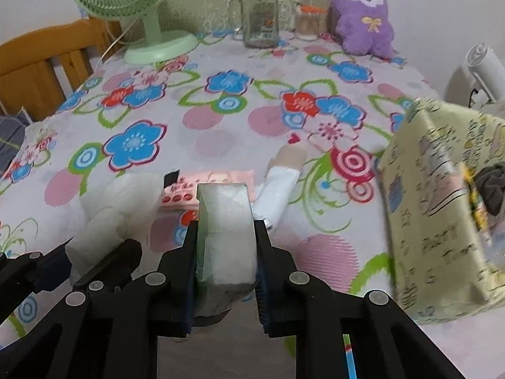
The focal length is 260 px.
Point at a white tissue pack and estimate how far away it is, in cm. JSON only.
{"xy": [226, 233], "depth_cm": 9.5}
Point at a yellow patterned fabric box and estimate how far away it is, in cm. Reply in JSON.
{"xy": [439, 212], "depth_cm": 11.5}
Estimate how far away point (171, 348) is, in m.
0.149
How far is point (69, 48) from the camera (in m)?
0.620
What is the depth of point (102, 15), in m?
0.400
